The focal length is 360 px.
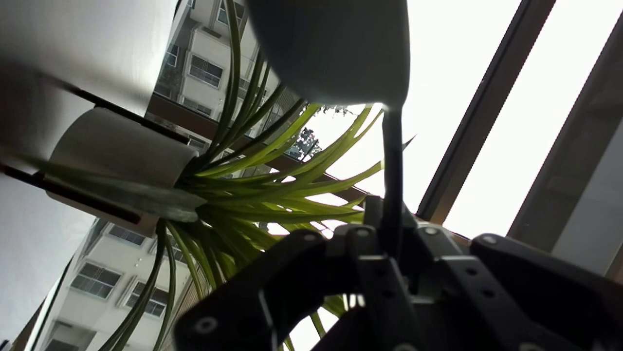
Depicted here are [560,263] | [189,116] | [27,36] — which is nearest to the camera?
[560,263]

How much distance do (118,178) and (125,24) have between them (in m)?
0.189

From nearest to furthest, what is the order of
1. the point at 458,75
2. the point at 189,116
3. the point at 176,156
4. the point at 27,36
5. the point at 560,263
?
the point at 560,263 → the point at 27,36 → the point at 176,156 → the point at 189,116 → the point at 458,75

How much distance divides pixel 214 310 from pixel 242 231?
0.802 feet

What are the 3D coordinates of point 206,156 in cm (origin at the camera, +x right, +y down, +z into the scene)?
(-10.1, -1.9, 33.2)

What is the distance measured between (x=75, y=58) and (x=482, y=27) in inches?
42.04

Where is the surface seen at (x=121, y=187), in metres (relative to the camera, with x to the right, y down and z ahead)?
(-0.168, 0.009, 0.312)

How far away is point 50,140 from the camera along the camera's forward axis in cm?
35.1

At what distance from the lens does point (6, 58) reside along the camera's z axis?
25.2 cm

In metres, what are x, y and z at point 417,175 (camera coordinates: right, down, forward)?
(0.315, -0.003, 1.087)

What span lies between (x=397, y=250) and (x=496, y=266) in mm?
33

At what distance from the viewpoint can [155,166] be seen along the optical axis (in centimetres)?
32.3

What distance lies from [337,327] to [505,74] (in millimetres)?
1070

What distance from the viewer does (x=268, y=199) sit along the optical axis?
1.028 feet

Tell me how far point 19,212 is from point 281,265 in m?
0.380

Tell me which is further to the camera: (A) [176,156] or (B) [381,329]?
(A) [176,156]

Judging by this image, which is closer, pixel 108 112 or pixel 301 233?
pixel 301 233

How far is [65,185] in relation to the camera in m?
0.311

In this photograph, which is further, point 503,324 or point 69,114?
point 69,114

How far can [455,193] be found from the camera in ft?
3.300

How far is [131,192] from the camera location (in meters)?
0.313

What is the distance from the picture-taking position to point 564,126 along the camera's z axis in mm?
2126

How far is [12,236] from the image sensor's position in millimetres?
363
